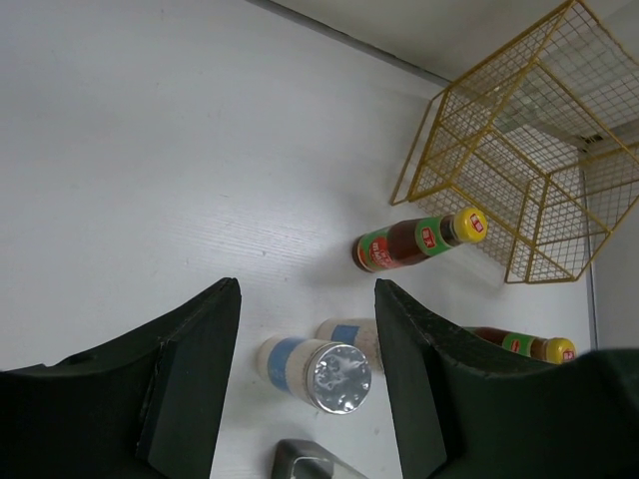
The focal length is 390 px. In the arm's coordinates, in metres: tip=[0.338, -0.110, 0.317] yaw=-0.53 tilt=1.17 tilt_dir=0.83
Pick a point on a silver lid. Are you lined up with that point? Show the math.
Silver lid: at (337, 373)
Going straight down, the gripper lands at: (191, 319)
Gap right in the picture: about 0.098 m
Gap up in the picture: about -0.049 m
Picture right, in the arm's axes = (cos(yaw), sin(yaw)) = (cos(-0.53), sin(-0.53)) = (0.863, -0.506)
Picture up, in the arm's axes = (-sin(yaw), cos(yaw)) = (0.506, 0.863)
Move = gap right * picture right + gap up * picture up = 0.098 * (0.863, -0.506) + (-0.049) * (0.506, 0.863) = (0.060, -0.092) m
New position = tip + move = (0.338, -0.110) + (0.060, -0.092) = (0.398, -0.202) m
Distance to move = sqrt(0.060^2 + (-0.092)^2) = 0.110 m
Lined up (within 0.02 m)? 0.110 >= 0.02, so no
